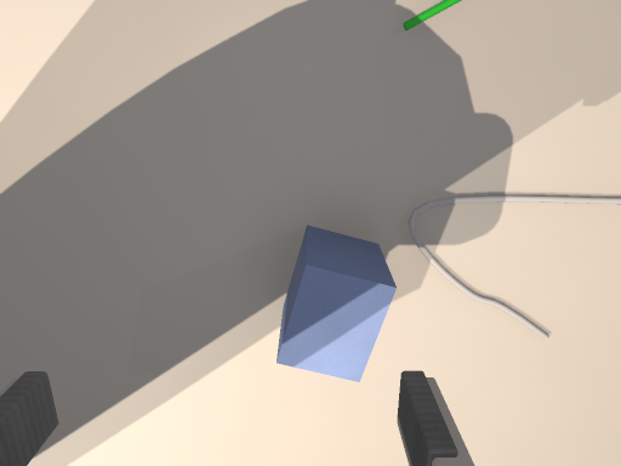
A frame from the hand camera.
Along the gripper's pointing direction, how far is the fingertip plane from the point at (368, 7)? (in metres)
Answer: 0.122
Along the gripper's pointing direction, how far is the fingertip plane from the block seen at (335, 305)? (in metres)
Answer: 0.074
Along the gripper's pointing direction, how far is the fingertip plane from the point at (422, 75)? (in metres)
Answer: 0.123
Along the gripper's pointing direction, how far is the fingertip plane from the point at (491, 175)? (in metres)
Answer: 0.124
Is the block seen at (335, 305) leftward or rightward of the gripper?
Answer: right
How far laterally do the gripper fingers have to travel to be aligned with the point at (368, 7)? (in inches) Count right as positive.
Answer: +2.0
